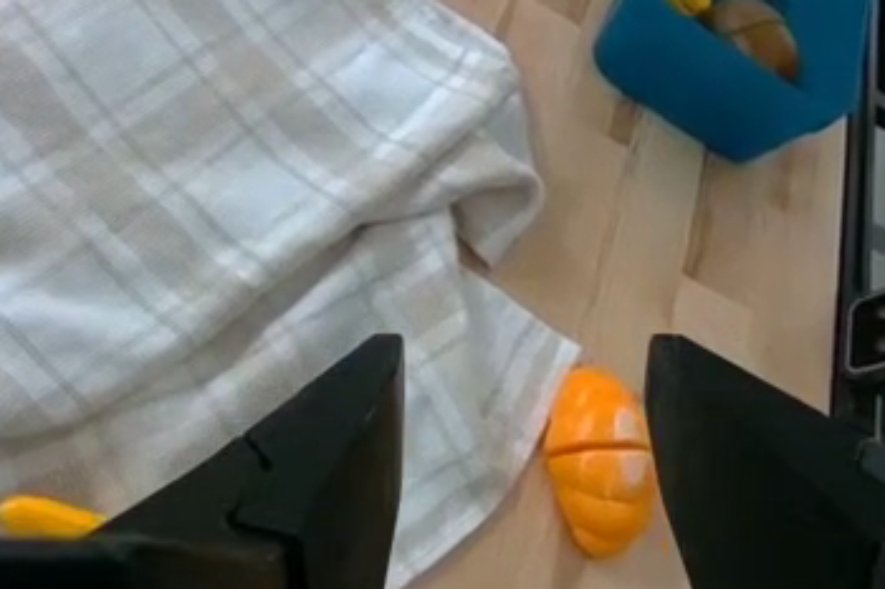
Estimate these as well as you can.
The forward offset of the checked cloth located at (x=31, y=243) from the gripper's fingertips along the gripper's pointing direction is 15.9cm.
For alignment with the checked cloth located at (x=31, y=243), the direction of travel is left.
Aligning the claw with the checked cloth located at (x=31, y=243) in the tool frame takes 15.6cm left and 4.1cm down.
